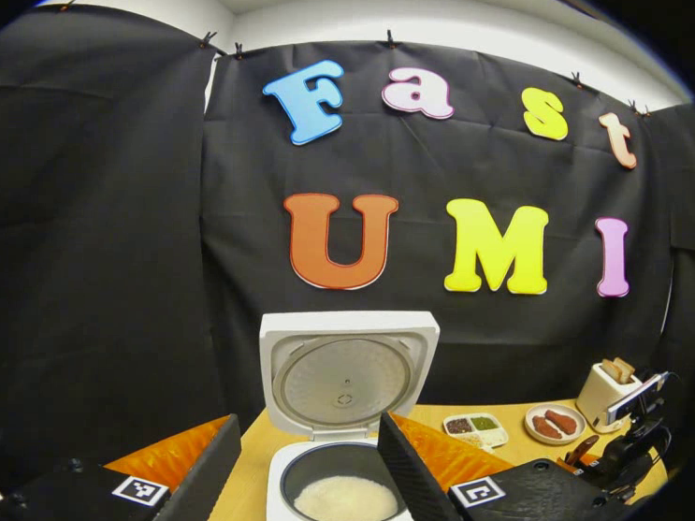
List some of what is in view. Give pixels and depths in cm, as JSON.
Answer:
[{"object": "lid", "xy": [346, 375], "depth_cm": 36.1}]

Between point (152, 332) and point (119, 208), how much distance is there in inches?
14.38

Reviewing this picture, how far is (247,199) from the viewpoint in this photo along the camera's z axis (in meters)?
0.810

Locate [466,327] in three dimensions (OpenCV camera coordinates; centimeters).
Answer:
(33.7, 20.6, 77.2)

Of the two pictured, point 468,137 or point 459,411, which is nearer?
point 459,411

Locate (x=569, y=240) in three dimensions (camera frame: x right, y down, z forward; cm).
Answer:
(68.7, -8.8, 73.7)

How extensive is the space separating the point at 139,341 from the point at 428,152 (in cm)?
95.6

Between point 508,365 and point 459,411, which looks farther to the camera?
point 508,365

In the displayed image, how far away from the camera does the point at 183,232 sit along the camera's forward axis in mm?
731

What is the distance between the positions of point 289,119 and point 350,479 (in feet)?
3.324

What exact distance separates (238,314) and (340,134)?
0.667 m

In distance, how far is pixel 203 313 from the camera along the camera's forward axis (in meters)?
0.776

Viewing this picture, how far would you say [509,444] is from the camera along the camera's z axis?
46.6 cm

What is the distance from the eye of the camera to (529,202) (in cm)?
76.4

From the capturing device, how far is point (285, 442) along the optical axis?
495 millimetres

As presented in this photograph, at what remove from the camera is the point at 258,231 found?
81.0cm

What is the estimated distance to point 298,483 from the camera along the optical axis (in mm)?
313

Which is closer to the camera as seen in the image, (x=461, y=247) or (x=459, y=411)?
(x=459, y=411)
